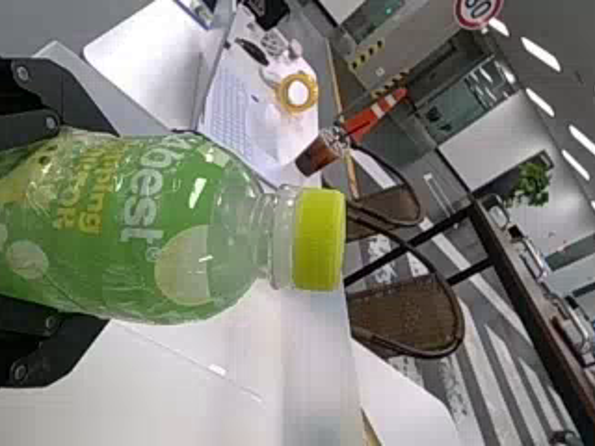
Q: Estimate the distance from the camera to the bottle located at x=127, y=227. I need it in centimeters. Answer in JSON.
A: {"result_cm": 11}
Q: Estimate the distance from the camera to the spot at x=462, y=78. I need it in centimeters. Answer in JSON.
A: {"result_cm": 779}
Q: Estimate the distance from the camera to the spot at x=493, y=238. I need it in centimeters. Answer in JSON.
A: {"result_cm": 149}
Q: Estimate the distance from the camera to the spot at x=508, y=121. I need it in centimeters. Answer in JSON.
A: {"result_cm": 742}
